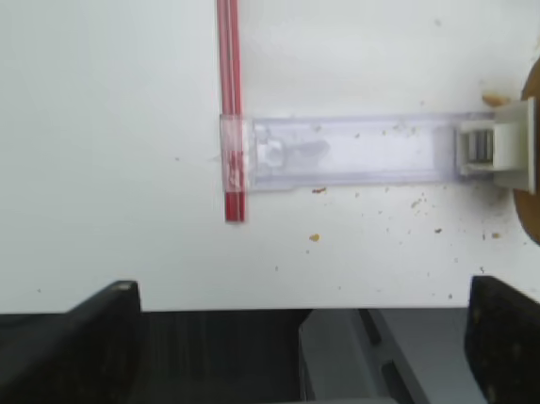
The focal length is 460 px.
[request] Compute the lateral displacement of the red strip near <224, 23> from the center of the fingertips. [centimeters] Count right as positive.
[reply] -3.9
[request] Along the direction of approach, how far does the red strip near <224, 23> lie ahead of the tips, in centimeters?
[reply] 14.8
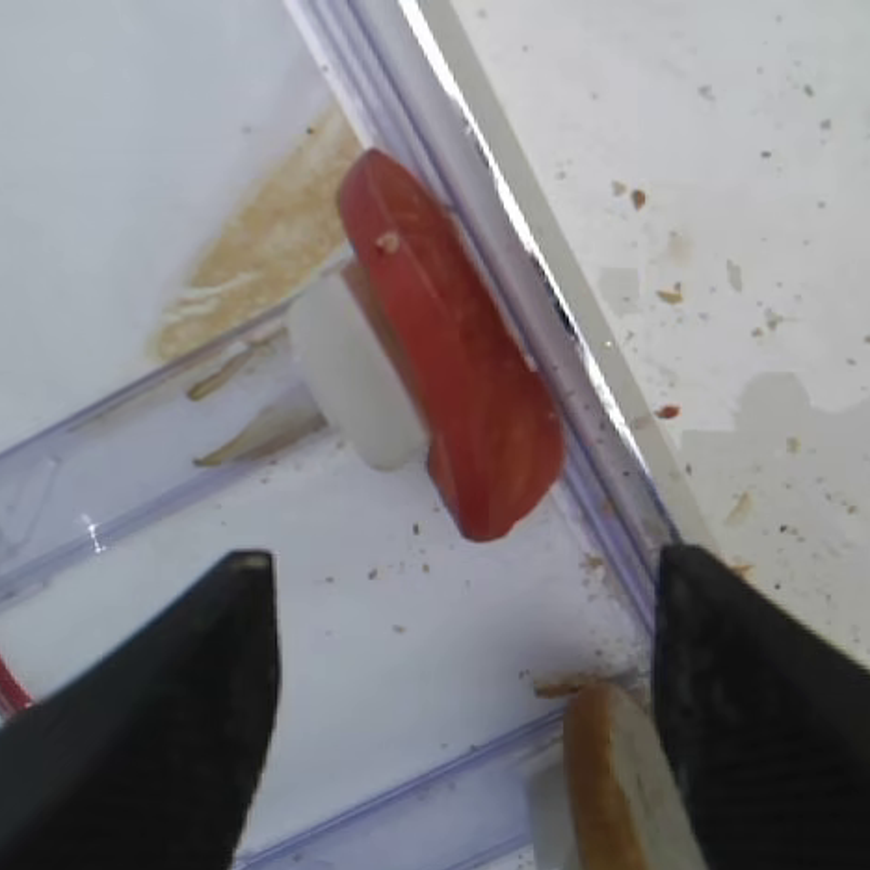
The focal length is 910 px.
[request] Compute the lateral displacement of the glossy red tomato slice near <489, 413> from the center of the fingertips. [centimeters] Positive means right.
[reply] 0.5
[request] Along the direction of approach, how far does the glossy red tomato slice near <489, 413> lie ahead of the tips, in centimeters?
[reply] 6.3
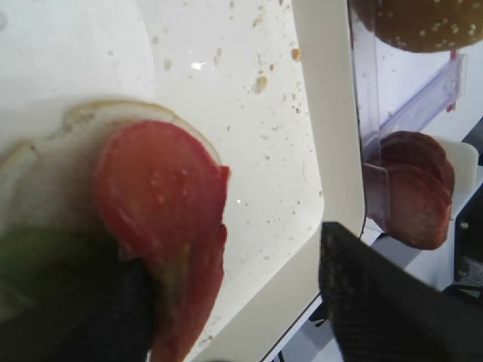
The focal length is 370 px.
[request] Compute the lateral displacement of the bun near <411, 26> from the center of the fingertips. [centimeters] Count right as positive.
[reply] 7.4
[request] Along the direction of approach, how far does the bun near <411, 26> lie ahead of the tips, in centimeters?
[reply] 7.1
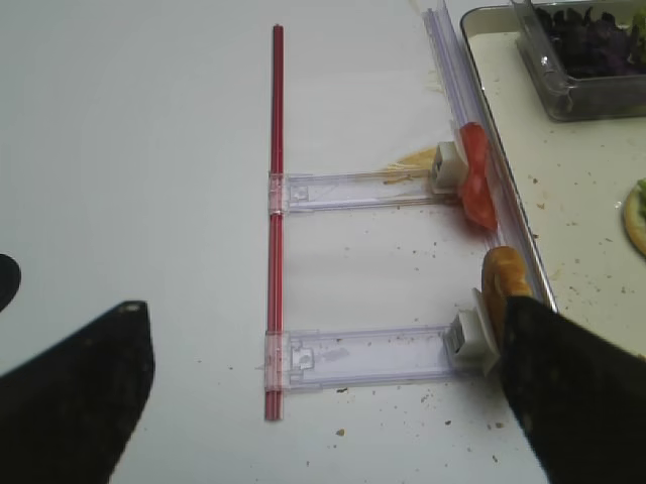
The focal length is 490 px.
[request] Compute the lateral displacement of the glossy red tomato slice near <476, 197> from the center of the fingertips. [centimeters] Count right as positive.
[reply] 10.9
[request] Along the direction of approach, how far does the red strip near <275, 294> lie ahead of the tips, in centimeters?
[reply] 21.3
